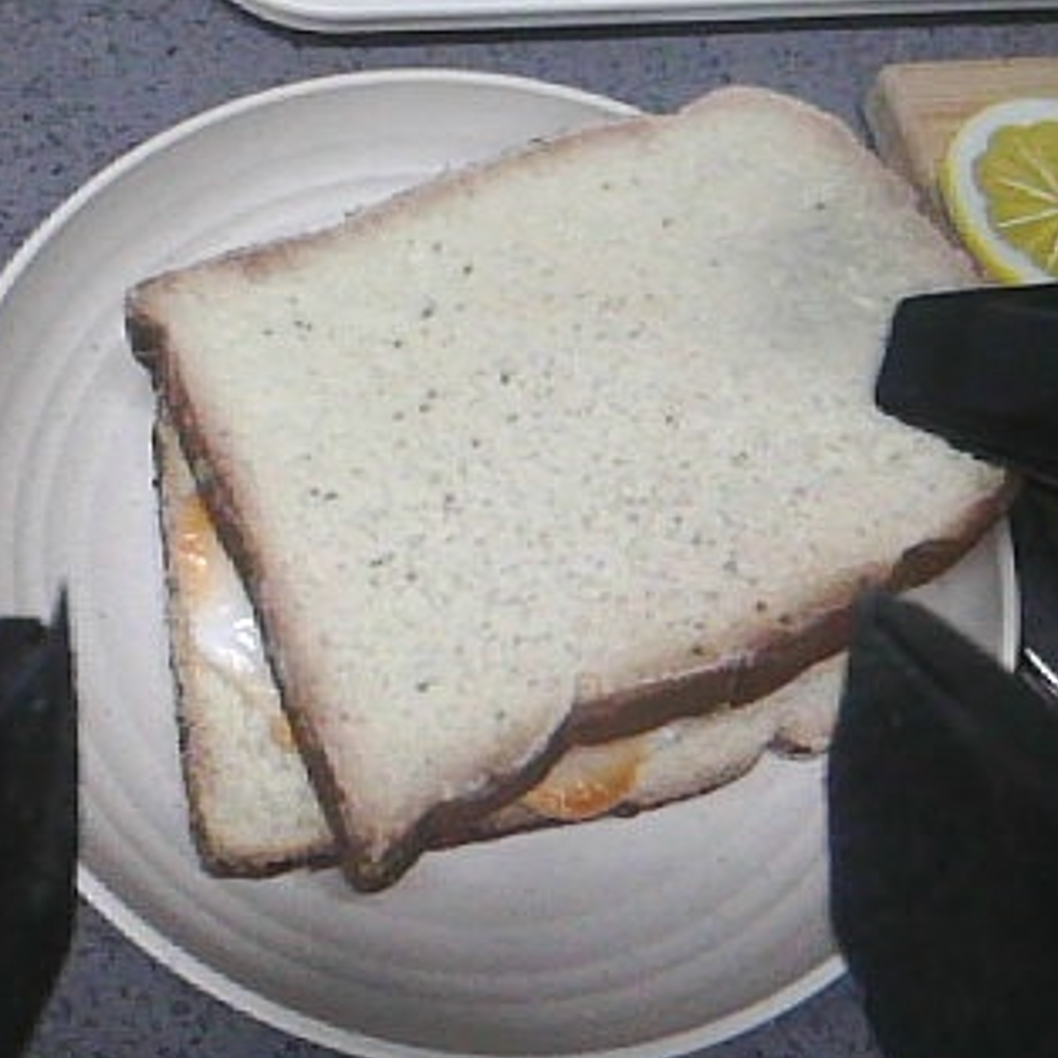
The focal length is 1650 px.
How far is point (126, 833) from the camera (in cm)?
27.7
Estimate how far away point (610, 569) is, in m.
0.275
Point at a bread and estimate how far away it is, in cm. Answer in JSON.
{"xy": [539, 444], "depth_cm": 28.5}
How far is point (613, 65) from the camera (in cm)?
40.3
